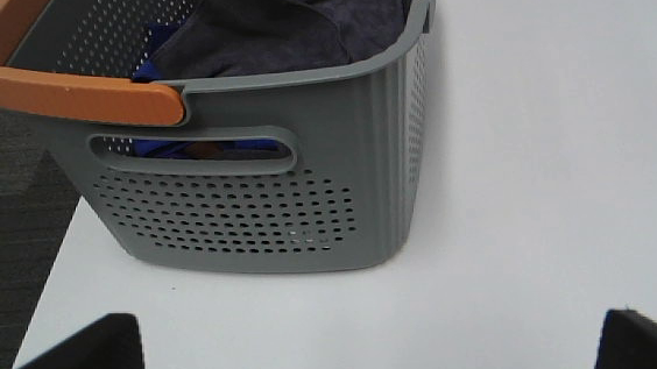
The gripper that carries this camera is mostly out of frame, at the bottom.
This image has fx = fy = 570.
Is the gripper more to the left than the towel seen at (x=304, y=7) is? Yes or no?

no

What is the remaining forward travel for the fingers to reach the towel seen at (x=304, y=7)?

Still 15.4 inches.

